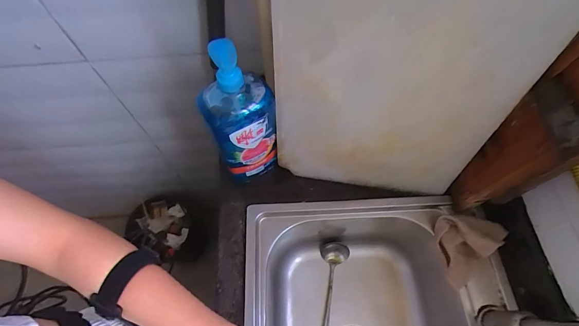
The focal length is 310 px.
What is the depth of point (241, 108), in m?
0.472
